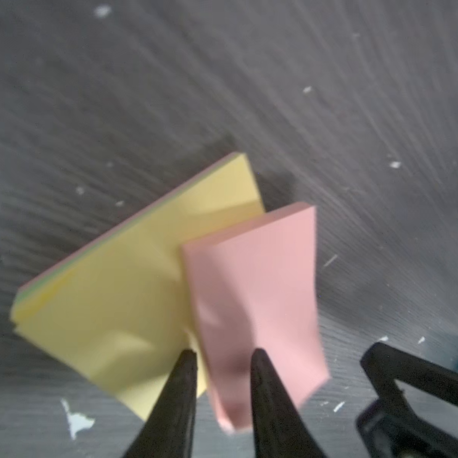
> What distance along the pointing axis separates the jaws from the pink page located at [249, 266]? (in centimetres)
roughly 0.6cm
> What translation, sideways and vertical only, points the jaws at the pink page located at [249, 266]? (in centimetres)
1.0cm right, then 3.8cm up
